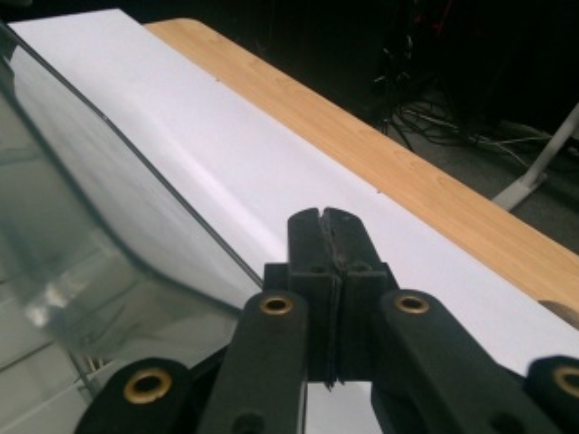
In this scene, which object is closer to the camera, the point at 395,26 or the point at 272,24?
the point at 272,24

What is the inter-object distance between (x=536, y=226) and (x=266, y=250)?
4.594ft

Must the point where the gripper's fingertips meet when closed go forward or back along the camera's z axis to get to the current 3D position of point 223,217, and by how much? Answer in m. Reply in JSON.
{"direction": "forward", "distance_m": 0.148}

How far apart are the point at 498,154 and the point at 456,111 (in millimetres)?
264

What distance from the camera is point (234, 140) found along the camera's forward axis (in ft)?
1.056

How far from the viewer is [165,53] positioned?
0.411 meters

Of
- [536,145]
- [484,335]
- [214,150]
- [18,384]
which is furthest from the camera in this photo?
[536,145]

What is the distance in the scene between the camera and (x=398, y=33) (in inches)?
61.58

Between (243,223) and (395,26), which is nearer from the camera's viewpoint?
(243,223)

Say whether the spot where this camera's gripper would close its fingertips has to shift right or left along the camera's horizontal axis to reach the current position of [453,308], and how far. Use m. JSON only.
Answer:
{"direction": "right", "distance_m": 0.089}

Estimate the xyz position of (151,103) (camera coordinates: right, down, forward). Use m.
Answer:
(-0.121, -0.099, 0.342)

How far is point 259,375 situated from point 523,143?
1.958 m

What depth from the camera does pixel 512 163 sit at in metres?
1.608

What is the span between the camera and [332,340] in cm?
8.2

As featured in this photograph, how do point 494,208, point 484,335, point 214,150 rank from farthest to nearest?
1. point 494,208
2. point 214,150
3. point 484,335

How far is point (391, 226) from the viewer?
0.275 metres

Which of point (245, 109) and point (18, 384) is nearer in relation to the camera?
point (18, 384)

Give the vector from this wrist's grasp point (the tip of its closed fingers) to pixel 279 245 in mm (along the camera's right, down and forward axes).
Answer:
(-14, 9, 138)

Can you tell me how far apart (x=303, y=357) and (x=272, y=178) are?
241mm

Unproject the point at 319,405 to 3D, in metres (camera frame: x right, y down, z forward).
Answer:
(0.014, 0.089, 0.184)

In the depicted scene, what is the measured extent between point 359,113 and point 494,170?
584mm

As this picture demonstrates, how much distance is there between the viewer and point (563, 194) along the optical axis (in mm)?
1506

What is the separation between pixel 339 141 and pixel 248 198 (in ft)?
0.459

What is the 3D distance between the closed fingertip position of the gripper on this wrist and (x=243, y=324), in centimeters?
4.9

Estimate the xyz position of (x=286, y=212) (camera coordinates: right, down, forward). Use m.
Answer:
(-0.002, -0.003, 0.272)

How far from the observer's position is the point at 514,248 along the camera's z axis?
307mm

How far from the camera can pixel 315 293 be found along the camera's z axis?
8.0 cm
